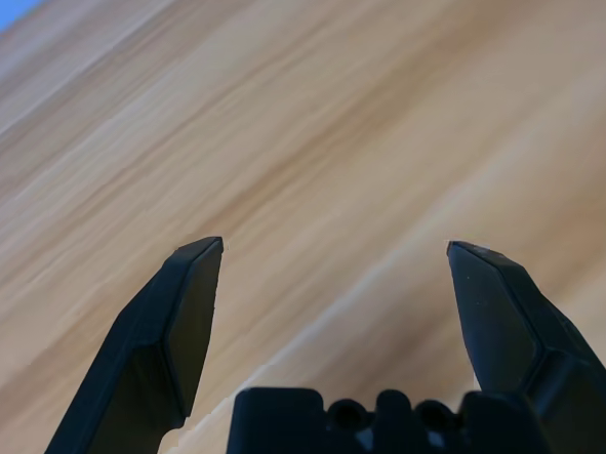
Nearer to camera: the spot at (394, 376), or the spot at (160, 238)? The spot at (394, 376)
Compared with the spot at (561, 242), is the spot at (22, 304) closer to the camera? No
As seen in the photo, which lies farther from the camera: the spot at (564, 231) or the spot at (534, 360)? The spot at (564, 231)
i need the depth for the spot at (443, 367) Approx. 21.9 centimetres
how far away is the spot at (394, 376) from the spot at (564, 231) Approx. 13.1 centimetres
